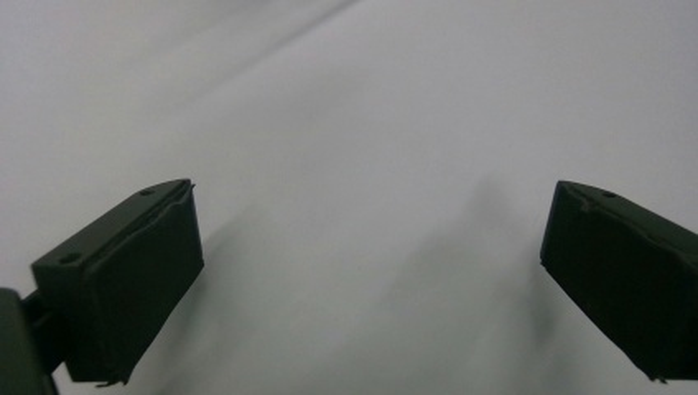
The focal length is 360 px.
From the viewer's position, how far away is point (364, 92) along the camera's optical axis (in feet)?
0.44

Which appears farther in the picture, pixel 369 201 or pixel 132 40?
pixel 132 40

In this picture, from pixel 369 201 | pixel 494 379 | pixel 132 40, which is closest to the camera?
pixel 494 379

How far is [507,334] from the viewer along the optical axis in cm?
10.1

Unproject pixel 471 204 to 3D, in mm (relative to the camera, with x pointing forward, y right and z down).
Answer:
(118, 41, 2)

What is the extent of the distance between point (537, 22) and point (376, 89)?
8.7 centimetres

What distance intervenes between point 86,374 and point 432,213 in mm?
94

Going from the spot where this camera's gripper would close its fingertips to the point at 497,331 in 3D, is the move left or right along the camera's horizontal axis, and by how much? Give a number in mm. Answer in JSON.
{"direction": "right", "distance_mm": 33}

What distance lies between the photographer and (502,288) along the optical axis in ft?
0.35

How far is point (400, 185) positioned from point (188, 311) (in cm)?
7.5

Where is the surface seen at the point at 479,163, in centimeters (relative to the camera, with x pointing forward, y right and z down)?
(12.5, 4.6, -1.2)

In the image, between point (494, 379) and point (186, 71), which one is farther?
point (186, 71)

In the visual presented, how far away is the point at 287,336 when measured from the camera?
0.10 m

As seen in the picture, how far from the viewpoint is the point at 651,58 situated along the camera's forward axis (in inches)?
6.10

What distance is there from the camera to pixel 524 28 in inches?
6.19

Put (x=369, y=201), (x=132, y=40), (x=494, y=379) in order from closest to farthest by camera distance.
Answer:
(x=494, y=379), (x=369, y=201), (x=132, y=40)

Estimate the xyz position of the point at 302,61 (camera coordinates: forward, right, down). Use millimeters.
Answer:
(140, -18, -53)

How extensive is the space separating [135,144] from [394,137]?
0.290 ft

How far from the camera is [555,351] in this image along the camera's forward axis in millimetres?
100

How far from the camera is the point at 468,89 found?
139 millimetres

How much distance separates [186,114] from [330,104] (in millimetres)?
51

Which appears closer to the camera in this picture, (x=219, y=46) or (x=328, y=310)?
(x=328, y=310)

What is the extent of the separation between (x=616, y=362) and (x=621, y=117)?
0.09 meters

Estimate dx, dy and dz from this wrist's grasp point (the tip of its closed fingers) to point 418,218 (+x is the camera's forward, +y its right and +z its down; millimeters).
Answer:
(3, 13, 5)

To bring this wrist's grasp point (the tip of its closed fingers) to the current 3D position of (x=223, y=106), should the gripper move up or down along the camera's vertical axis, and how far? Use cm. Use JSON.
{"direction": "up", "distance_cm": 3.5}

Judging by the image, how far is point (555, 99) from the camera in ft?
0.46

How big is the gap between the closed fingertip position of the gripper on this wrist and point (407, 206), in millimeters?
10
